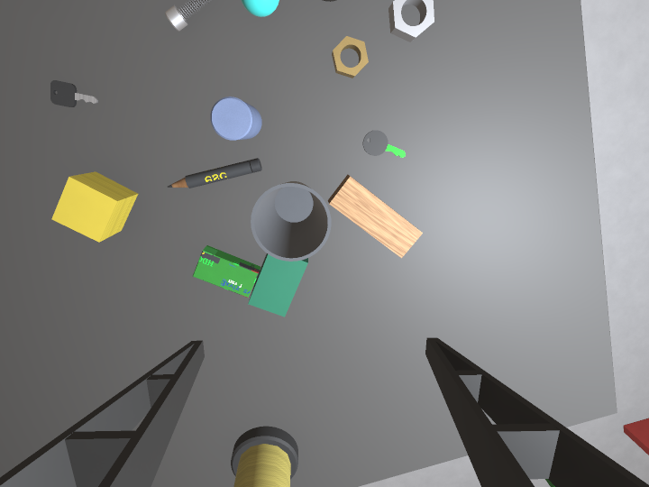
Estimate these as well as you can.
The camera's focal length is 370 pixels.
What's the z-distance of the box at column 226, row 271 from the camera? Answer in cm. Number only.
41.8
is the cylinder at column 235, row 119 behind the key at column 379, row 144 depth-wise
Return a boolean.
false
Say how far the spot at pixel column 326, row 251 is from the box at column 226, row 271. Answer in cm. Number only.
11.6
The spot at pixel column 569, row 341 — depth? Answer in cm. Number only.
49.4
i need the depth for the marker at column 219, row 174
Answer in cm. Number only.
39.6
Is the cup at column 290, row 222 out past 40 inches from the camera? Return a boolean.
false
